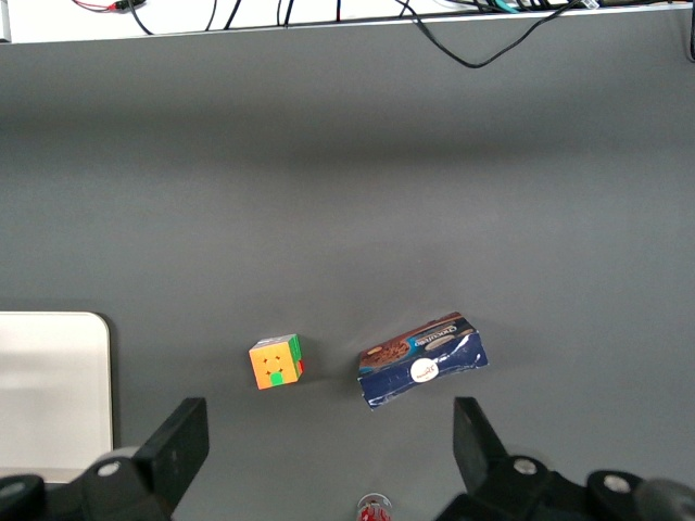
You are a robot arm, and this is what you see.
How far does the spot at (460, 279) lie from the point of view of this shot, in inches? 24.7 in.
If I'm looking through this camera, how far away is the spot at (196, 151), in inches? 24.7 in.
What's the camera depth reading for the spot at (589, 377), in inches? 24.8 in.
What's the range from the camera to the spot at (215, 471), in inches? 26.0 in.
